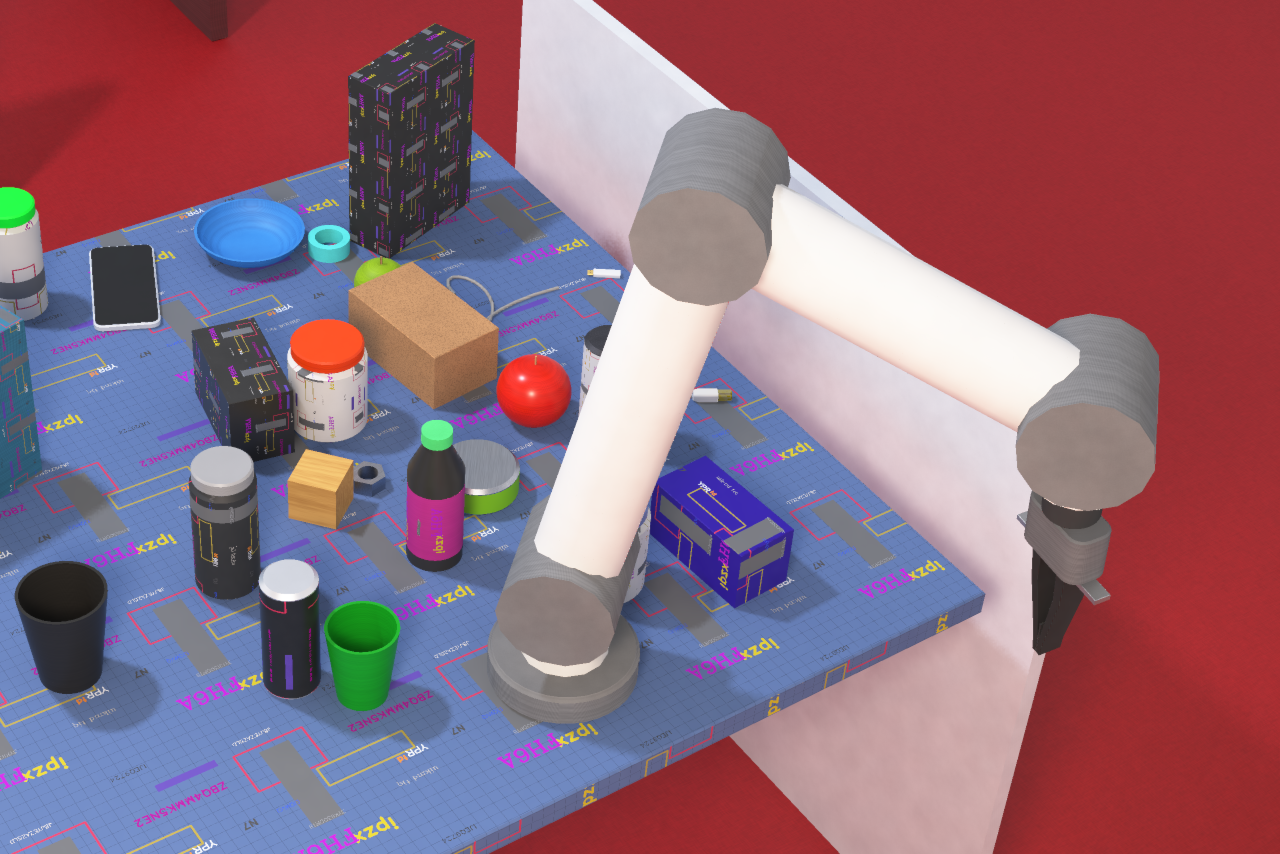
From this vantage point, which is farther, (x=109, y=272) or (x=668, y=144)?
(x=109, y=272)

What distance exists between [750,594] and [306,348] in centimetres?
51.5

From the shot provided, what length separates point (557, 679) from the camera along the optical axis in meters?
2.133

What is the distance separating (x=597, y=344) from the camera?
235.7cm

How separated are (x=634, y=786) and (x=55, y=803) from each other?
42.20 inches

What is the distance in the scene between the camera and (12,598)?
2.209 metres

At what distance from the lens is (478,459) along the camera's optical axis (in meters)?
2.359

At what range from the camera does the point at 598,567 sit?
204.7 cm

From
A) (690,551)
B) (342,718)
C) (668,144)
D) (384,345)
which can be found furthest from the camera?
(384,345)

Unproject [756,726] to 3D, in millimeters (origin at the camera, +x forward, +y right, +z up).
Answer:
(2972, 149, -382)

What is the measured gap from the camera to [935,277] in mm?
1822

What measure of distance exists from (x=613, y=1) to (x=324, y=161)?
0.780 m

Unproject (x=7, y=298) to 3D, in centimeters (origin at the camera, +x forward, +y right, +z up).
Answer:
(249.9, -67.9, 13.8)

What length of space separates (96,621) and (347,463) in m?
0.338

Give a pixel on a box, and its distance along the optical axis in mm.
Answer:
[410,139], 2597 mm

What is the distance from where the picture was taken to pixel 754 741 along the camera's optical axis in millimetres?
2990

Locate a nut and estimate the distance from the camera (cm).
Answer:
(371, 474), 237.3 cm

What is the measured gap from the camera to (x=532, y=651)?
2.098 meters
